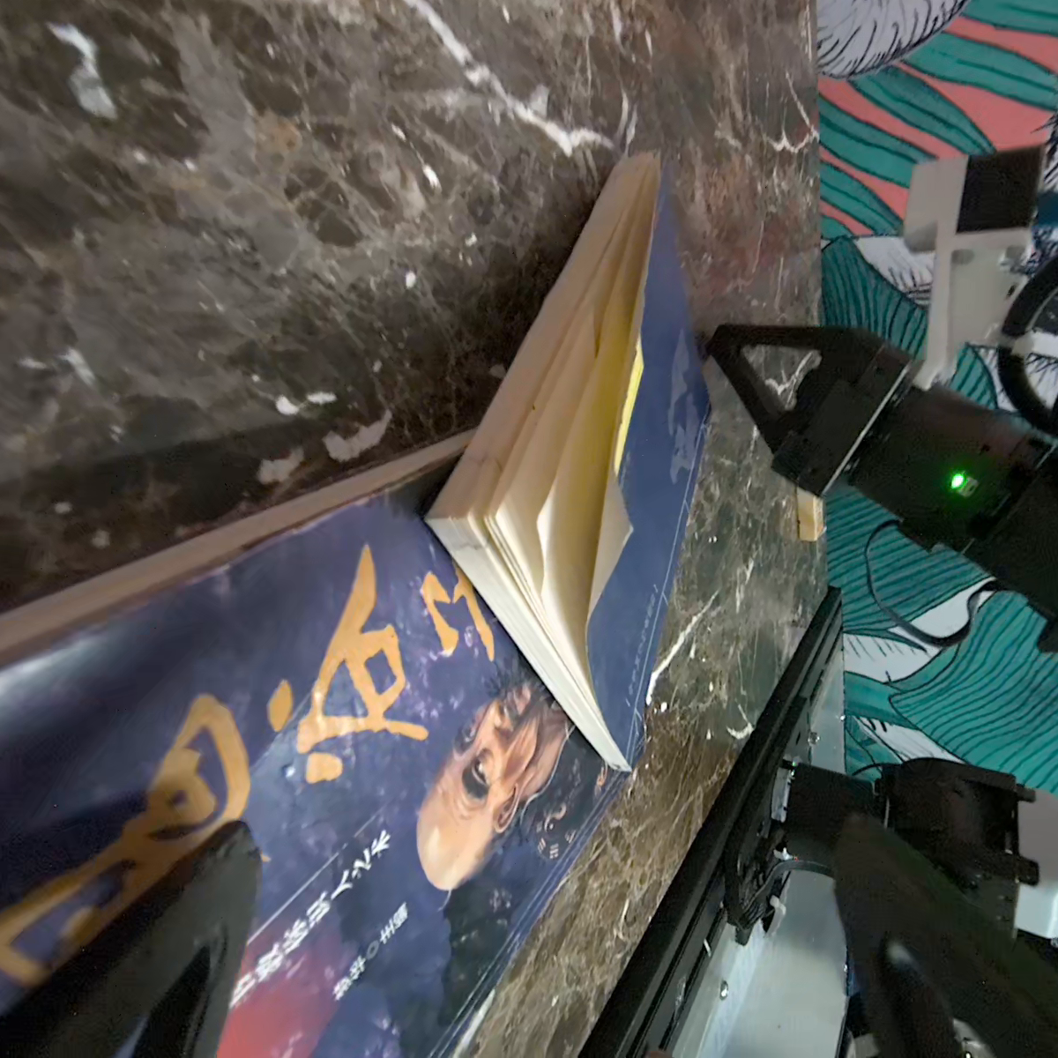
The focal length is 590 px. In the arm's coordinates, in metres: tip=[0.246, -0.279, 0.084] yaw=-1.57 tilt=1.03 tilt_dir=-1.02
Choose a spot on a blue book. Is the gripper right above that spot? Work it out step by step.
Blue book: pixel (568, 497)
Where the gripper would land: (339, 776)
Error right in the picture ~ 0.055 m
Error up in the picture ~ 0.055 m
Picture right, in the arm's axes = (cos(yaw), sin(yaw)) = (cos(-1.57), sin(-1.57)) = (0.001, -1.000)
Picture up, in the arm's axes = (-sin(yaw), cos(yaw)) = (1.000, 0.001)
Move = error right * picture right + error up * picture up = 0.055 * (0.001, -1.000) + 0.055 * (1.000, 0.001) = (0.055, -0.055) m
Target = tip + move = (0.246, -0.279) + (0.055, -0.055) = (0.301, -0.334) m
Length of the move = sqrt(0.055**2 + (-0.055)**2) = 0.078 m
Lined up (within 0.02 m)? 0.078 >= 0.02, so no
